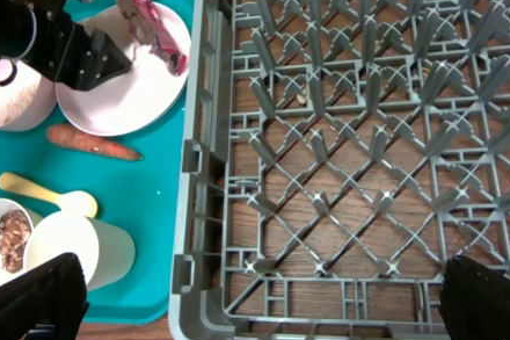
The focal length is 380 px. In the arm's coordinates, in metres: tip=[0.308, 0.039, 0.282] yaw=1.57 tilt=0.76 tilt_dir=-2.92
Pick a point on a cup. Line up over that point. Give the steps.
Cup: at (68, 232)
Where the gripper would land: (322, 262)
Offset right in the image ≈ -0.225 m
Offset up in the image ≈ 0.024 m
Image right, in the arm's axes = (cos(yaw), sin(yaw)) = (cos(1.57), sin(1.57)) = (0.001, 1.000)
Image up, in the arm's axes = (-sin(yaw), cos(yaw)) = (-1.000, 0.001)
Move = offset right × image right + offset up × image up = -0.225 × (0.001, 1.000) + 0.024 × (-1.000, 0.001) = (-0.024, -0.225) m
New position = tip + move = (0.308, 0.039) + (-0.024, -0.225) = (0.284, -0.186) m
Length of the move = √((-0.024)² + (-0.225)²) = 0.226 m
Lined up already (within 0.02 m)? 0.226 ≥ 0.02, so no
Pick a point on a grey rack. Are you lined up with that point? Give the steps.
Grey rack: at (410, 136)
Where the gripper would land: (322, 262)
Offset right in the image ≈ 0.090 m
Offset up in the image ≈ 0.117 m
Image right, in the arm's axes = (cos(yaw), sin(yaw)) = (cos(1.57), sin(1.57)) = (0.001, 1.000)
Image up, in the arm's axes = (-sin(yaw), cos(yaw)) = (-1.000, 0.001)
Move = offset right × image right + offset up × image up = 0.090 × (0.001, 1.000) + 0.117 × (-1.000, 0.001) = (-0.117, 0.090) m
New position = tip + move = (0.308, 0.039) + (-0.117, 0.090) = (0.191, 0.129) m
Length of the move = √((-0.117)² + 0.090²) = 0.148 m
Lined up (within 0.02 m)? 0.148 ≥ 0.02, so no
